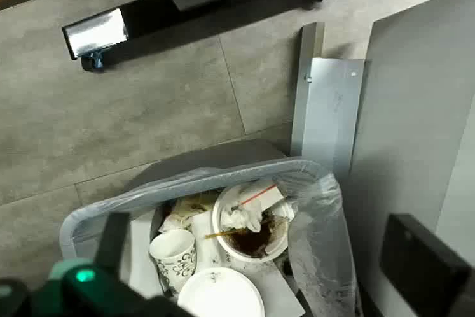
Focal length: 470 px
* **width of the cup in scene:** 8.1 cm
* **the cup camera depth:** 88.2 cm
